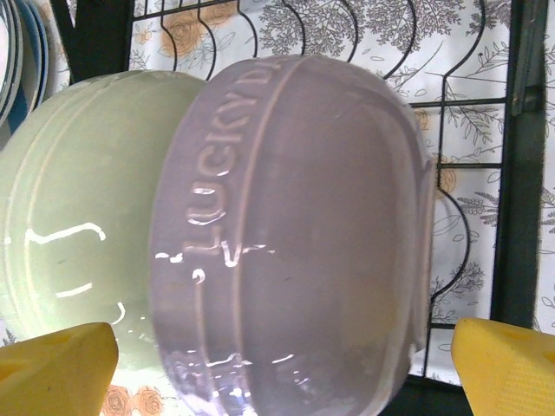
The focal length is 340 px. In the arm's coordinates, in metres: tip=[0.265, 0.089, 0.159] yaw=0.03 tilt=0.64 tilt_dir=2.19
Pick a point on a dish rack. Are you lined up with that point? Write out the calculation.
Dish rack: pixel (525, 106)
Where the gripper would land if lowered vertically: (284, 336)
Offset right in the image: about 0.097 m
Offset up in the image: about 0.102 m
Image right, in the arm's axes = (cos(yaw), sin(yaw)) = (cos(0.03), sin(0.03)) = (1.000, 0.030)
Image up, in the arm's axes = (-sin(yaw), cos(yaw)) = (-0.030, 1.000)
Move = offset right * image right + offset up * image up = 0.097 * (1.000, 0.030) + 0.102 * (-0.030, 1.000) = (0.094, 0.105) m
Goal = tip + move = (0.265, 0.089) + (0.094, 0.105) = (0.359, 0.194) m
Distance to move = sqrt(0.094^2 + 0.105^2) = 0.141 m
Lined up (within 0.02 m)? 0.141 >= 0.02, so no
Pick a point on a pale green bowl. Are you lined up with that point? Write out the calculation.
Pale green bowl: pixel (81, 162)
Where the gripper would land if lowered vertically: (284, 336)
Offset right in the image: about -0.061 m
Offset up in the image: about 0.052 m
Image right, in the arm's axes = (cos(yaw), sin(yaw)) = (cos(0.03), sin(0.03)) = (1.000, 0.030)
Image up, in the arm's axes = (-sin(yaw), cos(yaw)) = (-0.030, 1.000)
Move = offset right * image right + offset up * image up = -0.061 * (1.000, 0.030) + 0.052 * (-0.030, 1.000) = (-0.063, 0.050) m
Goal = tip + move = (0.265, 0.089) + (-0.063, 0.050) = (0.202, 0.139) m
Distance to move = sqrt((-0.063)^2 + 0.050^2) = 0.080 m
Lined up (within 0.02 m)? 0.080 >= 0.02, so no
